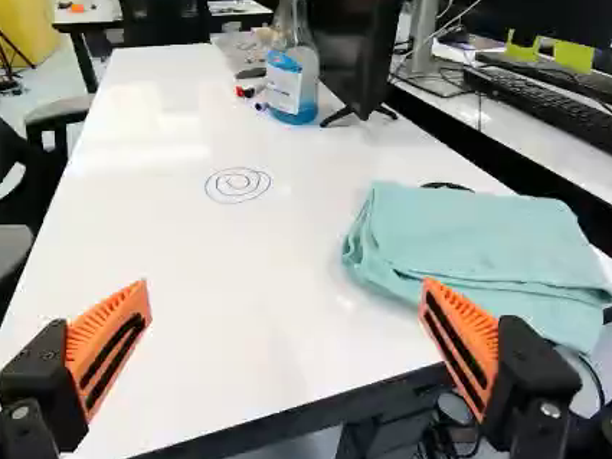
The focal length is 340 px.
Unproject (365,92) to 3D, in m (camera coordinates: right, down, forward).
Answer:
(0.091, -0.215, 0.539)

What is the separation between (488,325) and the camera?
5.66 inches

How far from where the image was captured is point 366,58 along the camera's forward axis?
1.682 feet

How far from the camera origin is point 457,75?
2.839ft

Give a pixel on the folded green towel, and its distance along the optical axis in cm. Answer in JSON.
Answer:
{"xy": [483, 256], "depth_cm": 35.7}

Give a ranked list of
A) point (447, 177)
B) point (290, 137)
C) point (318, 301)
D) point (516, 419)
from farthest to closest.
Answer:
point (290, 137), point (447, 177), point (318, 301), point (516, 419)

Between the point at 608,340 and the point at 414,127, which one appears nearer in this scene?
the point at 414,127

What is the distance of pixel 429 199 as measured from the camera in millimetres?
431

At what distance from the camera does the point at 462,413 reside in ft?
3.260

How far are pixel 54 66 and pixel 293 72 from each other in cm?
462.7

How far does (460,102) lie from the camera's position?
0.737m

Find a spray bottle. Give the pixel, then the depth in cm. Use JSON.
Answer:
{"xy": [293, 49], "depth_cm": 56.2}

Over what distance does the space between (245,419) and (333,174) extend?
1.149 feet

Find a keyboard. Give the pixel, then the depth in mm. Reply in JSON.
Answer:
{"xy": [563, 114], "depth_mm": 632}

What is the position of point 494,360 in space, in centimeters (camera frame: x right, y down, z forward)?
(6.5, 4.5, 12.6)

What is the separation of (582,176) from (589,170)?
0.028m

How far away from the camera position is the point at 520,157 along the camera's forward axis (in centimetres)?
56.3

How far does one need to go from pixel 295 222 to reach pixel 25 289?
10.42 inches

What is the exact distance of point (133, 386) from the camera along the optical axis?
0.224 metres

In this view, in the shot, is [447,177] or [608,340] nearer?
[447,177]

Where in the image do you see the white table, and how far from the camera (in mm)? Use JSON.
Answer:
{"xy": [198, 245], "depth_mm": 348}
